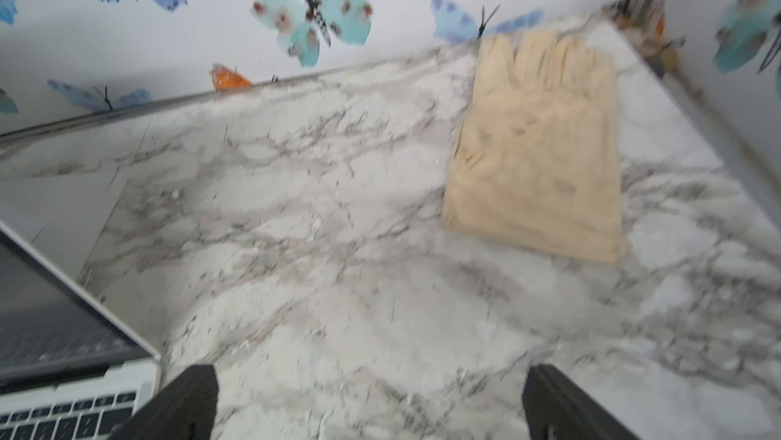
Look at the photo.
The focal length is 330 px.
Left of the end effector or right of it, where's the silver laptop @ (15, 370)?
left

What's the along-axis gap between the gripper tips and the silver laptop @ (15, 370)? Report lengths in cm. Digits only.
12.1

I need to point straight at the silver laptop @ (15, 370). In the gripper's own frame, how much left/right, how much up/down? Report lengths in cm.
left: 28.9 / down: 15.2

